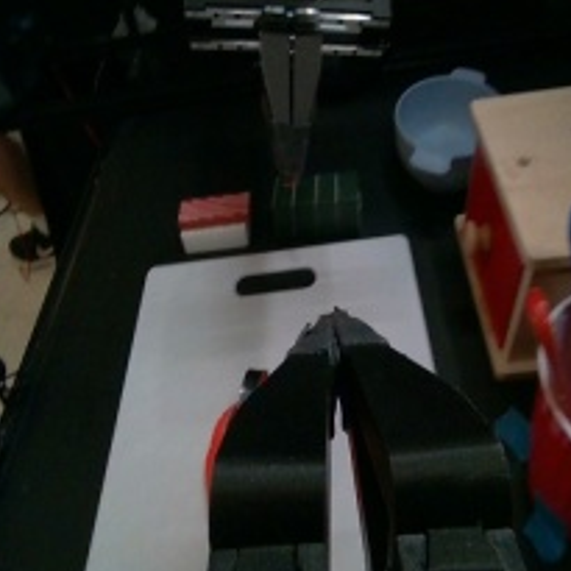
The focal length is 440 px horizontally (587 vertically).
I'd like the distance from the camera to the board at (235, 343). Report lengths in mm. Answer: ~395 millimetres
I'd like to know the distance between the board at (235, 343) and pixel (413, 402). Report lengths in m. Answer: ~0.316 metres
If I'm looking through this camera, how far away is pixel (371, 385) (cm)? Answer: ~9.6 centimetres
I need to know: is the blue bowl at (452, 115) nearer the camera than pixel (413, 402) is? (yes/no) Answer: No
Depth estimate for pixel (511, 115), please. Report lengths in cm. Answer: ~36.7 centimetres
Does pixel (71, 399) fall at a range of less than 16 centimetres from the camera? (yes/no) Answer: No
